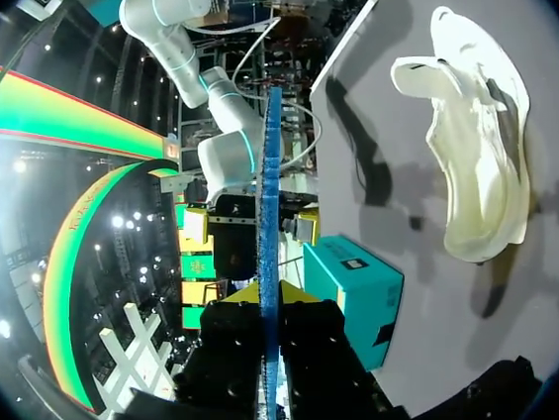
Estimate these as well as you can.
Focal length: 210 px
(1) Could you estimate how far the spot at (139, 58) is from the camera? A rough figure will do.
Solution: 12 ft.
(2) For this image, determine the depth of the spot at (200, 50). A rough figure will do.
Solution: 6 ft.
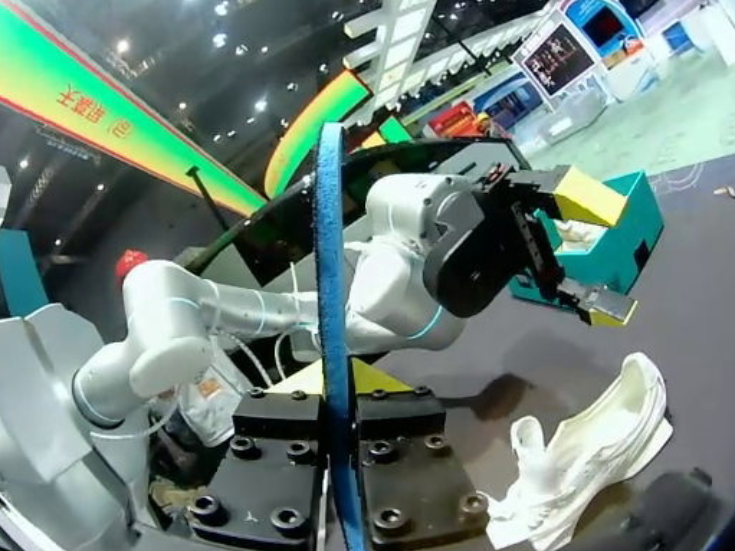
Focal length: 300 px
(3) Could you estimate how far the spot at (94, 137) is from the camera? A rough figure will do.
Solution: 12 ft.
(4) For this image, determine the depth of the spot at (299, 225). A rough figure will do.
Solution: 9 ft.
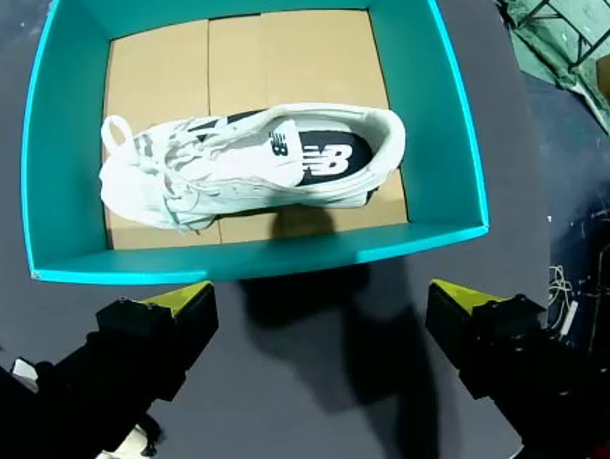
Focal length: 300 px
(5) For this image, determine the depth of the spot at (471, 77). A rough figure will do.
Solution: 1 ft.
